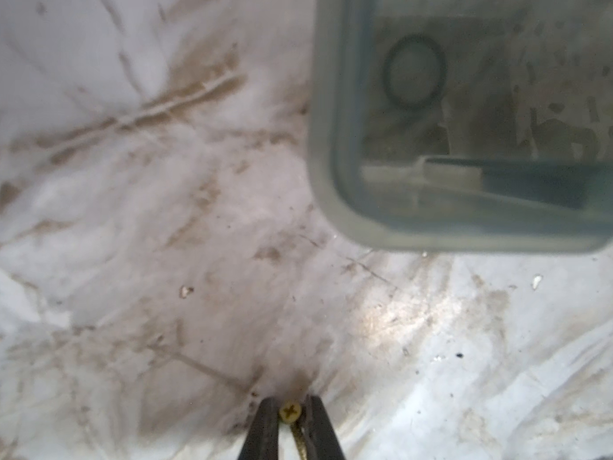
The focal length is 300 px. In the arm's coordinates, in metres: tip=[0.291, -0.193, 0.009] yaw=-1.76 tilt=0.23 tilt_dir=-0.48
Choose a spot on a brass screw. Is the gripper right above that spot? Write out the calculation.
Brass screw: at (291, 411)
Going straight down, the gripper lands at: (289, 412)
Gap right in the image ≈ 0.001 m
Gap up in the image ≈ 0.000 m
Image right, in the arm's axes = (cos(yaw), sin(yaw)) = (cos(-1.76), sin(-1.76)) = (-0.188, -0.982)
Image up, in the arm's axes = (-sin(yaw), cos(yaw)) = (0.982, -0.188)
Move = gap right * image right + gap up * image up = 0.001 * (-0.188, -0.982) + 0.000 * (0.982, -0.188) = (0.000, -0.001) m
New position = tip + move = (0.291, -0.193) + (0.000, -0.001) = (0.291, -0.194) m
Distance to move = sqrt(0.000^2 + (-0.001)^2) = 0.001 m
Lined up (within 0.02 m)? 0.001 < 0.02, so yes
